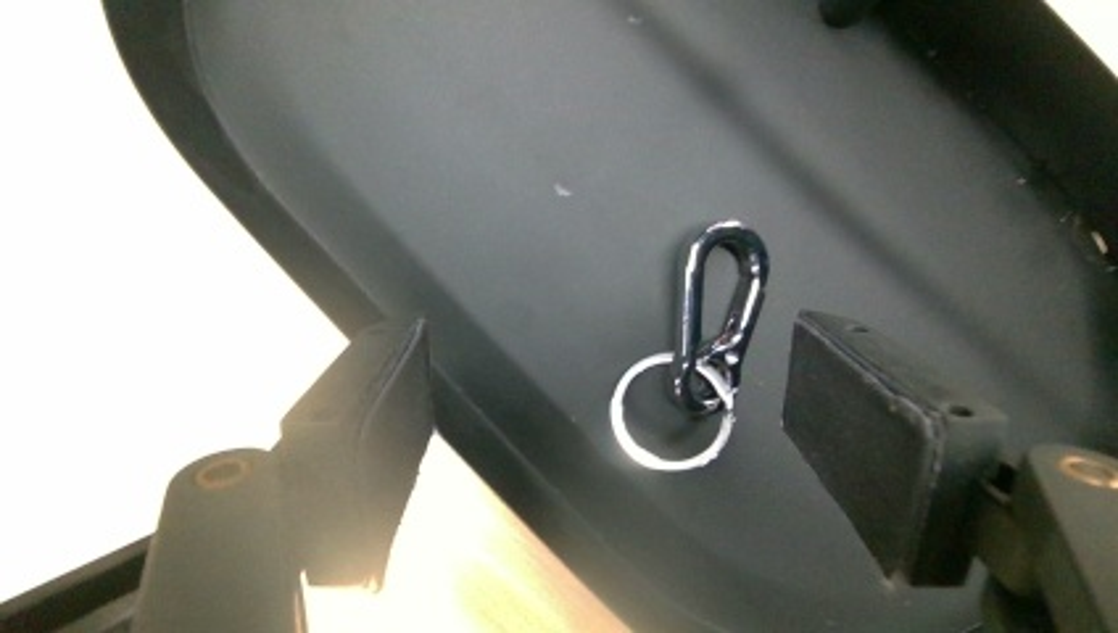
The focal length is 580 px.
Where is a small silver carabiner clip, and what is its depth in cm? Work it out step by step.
Location: (721, 352)
Opposite edges: (699, 414), (734, 219)
Size in the image = √((734 − 699)² + (414 − 219)²) = 198 px
Actual size ≈ 5.1 cm
Depth = focal length × actual size ÷ size in the image = 580 × 5.1 ÷ 198 = 14.9 cm
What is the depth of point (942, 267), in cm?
14.8
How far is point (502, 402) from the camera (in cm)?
15.3
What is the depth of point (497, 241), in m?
0.151
